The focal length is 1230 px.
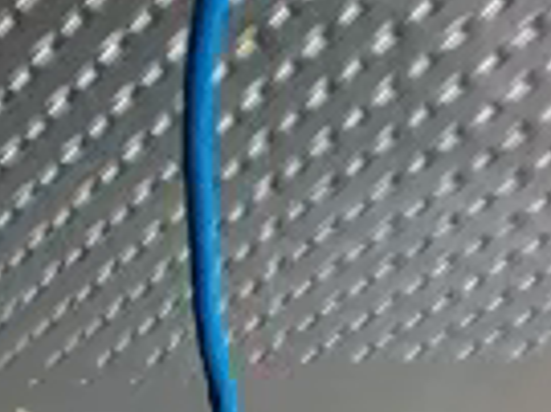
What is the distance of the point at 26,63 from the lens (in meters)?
0.370

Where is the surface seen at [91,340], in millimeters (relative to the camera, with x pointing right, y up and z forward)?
(-70, -51, 465)

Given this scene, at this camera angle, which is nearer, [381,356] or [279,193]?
[279,193]

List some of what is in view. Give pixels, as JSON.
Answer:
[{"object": "blue cable", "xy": [210, 161]}]

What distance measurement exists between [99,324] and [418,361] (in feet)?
0.402

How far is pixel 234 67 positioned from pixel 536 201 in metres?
0.114

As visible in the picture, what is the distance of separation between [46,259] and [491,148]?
0.519ft

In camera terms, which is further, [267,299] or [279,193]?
[267,299]

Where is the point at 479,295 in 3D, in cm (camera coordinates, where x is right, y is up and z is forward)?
(7.3, -3.2, 44.2)

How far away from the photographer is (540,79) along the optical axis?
0.372 meters

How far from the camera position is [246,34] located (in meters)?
0.363

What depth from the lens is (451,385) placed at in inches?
18.93

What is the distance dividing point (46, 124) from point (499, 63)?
5.55 inches

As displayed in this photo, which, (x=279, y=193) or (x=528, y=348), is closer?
(x=279, y=193)

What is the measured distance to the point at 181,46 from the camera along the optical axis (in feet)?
1.206

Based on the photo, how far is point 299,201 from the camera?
0.415m

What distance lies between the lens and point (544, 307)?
44.6cm

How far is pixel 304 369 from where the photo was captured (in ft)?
1.560
